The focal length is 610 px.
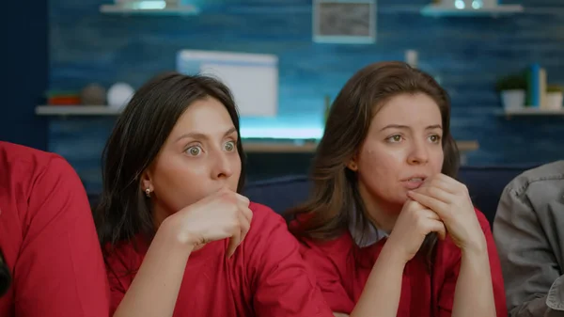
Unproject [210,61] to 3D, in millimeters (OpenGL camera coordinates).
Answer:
(-585, 788, -4957)

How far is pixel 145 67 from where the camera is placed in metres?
5.21

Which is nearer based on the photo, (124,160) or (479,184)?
(124,160)

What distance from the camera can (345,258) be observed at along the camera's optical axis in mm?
1469

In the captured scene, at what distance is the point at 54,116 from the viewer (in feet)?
17.2

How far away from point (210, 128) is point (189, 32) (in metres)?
4.13

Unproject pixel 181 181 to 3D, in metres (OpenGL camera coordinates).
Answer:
(-0.20, -0.05, -1.24)

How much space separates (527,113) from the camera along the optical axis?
16.3 feet

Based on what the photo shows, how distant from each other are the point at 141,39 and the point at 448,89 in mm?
2659

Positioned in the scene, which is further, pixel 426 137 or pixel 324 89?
pixel 324 89

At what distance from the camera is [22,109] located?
184 inches

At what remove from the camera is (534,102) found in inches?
192

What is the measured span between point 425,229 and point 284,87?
4063mm

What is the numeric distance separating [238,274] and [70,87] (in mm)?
4438

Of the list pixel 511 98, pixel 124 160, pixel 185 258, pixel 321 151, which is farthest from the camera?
pixel 511 98

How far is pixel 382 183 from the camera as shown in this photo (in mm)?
1433

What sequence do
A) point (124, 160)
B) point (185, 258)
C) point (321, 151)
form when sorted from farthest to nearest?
point (321, 151) → point (124, 160) → point (185, 258)

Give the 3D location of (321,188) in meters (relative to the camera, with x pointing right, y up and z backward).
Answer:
(0.10, -0.08, -1.56)

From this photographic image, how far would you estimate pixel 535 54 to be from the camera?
5.20 metres

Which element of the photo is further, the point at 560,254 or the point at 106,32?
the point at 106,32

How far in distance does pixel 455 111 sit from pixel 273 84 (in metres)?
1.58

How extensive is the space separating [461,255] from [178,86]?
717 mm

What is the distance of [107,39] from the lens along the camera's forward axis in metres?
5.22
